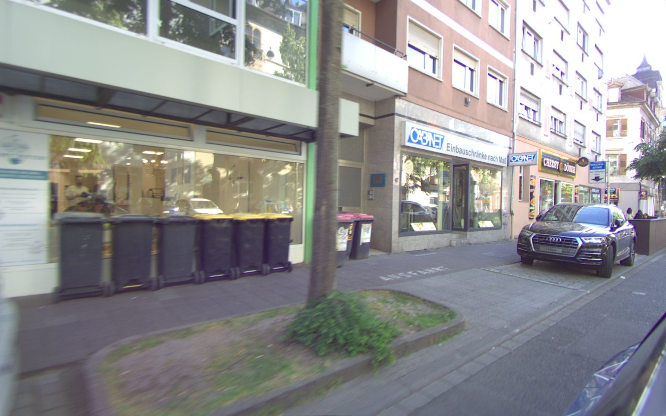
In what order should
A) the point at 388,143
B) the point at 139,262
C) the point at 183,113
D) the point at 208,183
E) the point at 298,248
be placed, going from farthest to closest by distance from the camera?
1. the point at 208,183
2. the point at 388,143
3. the point at 298,248
4. the point at 183,113
5. the point at 139,262

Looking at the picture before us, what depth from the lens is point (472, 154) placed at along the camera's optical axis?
467 inches

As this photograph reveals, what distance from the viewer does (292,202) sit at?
7.90m

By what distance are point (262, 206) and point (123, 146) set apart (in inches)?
111

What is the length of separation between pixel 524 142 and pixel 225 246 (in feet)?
47.3

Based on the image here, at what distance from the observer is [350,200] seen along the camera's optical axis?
9875mm

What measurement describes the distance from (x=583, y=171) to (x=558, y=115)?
5022 mm

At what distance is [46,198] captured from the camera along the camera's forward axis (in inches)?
184

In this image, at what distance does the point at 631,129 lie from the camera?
116ft

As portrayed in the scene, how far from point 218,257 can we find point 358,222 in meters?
3.64

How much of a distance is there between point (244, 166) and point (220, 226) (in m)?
4.36

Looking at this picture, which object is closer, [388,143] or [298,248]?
[298,248]

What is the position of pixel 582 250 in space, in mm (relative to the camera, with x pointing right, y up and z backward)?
(5570, -980, -7564)

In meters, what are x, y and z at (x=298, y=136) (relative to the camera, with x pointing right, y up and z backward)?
(-0.61, 1.29, -6.88)

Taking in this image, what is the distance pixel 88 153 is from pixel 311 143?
31.5 feet

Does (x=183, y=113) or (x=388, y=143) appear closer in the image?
(x=183, y=113)

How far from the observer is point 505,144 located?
45.3ft

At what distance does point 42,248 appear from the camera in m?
4.66

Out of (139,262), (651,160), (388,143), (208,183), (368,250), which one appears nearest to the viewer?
(139,262)

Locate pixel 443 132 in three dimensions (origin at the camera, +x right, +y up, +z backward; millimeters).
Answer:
(3563, 2119, -10659)

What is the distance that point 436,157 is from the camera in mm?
10727

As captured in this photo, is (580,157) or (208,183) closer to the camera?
(208,183)

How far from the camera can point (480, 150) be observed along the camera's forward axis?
12.2 meters
